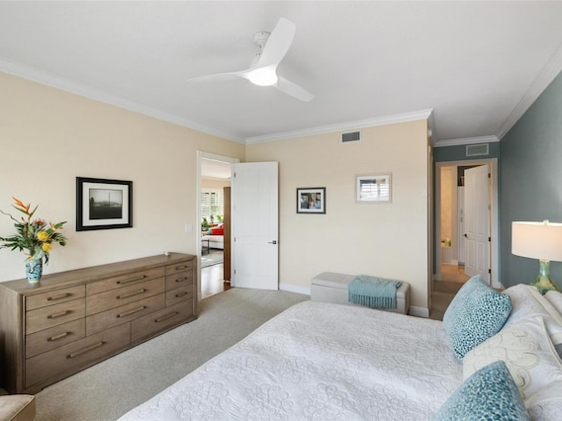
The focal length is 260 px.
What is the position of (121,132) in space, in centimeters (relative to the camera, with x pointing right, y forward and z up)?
(-187, 316, 91)

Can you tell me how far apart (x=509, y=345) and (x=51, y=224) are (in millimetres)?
3297

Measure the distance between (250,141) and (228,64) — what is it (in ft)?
8.55

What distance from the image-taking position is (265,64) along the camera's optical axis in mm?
1711

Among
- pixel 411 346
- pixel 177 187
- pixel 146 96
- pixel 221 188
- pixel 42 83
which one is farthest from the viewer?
pixel 221 188

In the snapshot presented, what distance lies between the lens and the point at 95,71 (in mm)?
2505

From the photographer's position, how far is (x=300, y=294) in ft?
14.2

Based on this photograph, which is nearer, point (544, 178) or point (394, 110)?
point (544, 178)

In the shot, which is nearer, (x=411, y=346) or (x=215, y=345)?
(x=411, y=346)

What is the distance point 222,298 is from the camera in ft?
13.7

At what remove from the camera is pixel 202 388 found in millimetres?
1214

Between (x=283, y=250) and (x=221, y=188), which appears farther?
(x=221, y=188)

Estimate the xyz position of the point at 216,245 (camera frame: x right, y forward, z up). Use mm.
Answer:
(-2132, 8820, -1158)

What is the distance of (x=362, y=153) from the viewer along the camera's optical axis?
390 cm

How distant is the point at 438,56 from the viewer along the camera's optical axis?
2163 mm

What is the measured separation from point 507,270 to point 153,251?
5367mm

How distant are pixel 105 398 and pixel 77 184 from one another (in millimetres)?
1986

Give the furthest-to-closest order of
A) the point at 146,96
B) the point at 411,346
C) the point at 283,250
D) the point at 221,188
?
1. the point at 221,188
2. the point at 283,250
3. the point at 146,96
4. the point at 411,346

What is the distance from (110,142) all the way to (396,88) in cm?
320

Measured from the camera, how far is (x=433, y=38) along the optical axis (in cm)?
192

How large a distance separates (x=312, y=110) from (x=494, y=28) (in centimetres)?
196

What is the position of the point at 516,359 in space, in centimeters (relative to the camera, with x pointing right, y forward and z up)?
(95, 103, -60)

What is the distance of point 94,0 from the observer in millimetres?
1637
